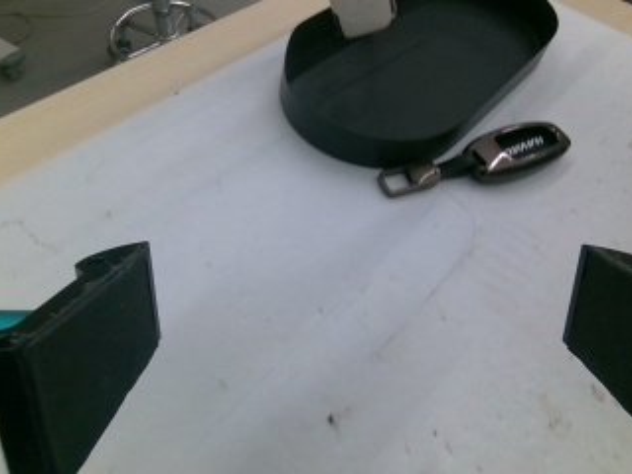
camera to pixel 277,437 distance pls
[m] 0.205m.
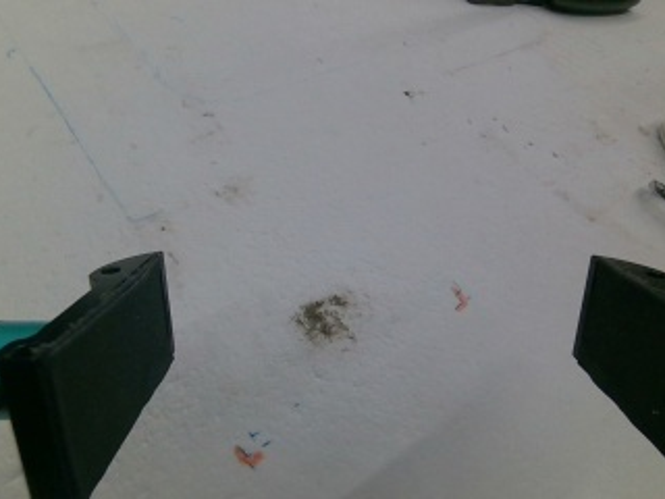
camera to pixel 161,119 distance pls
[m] 0.225m.
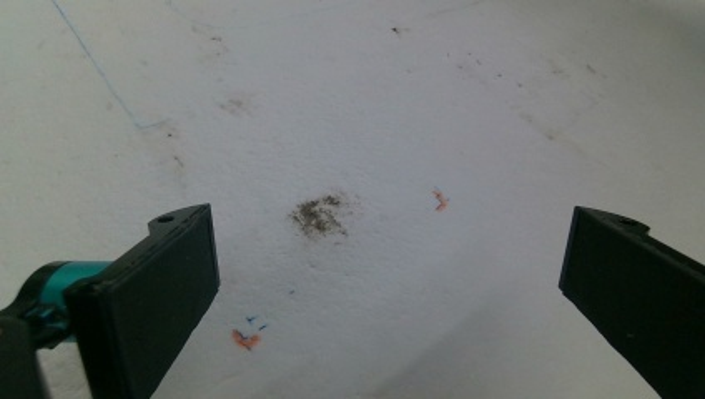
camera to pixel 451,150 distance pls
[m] 0.185m.
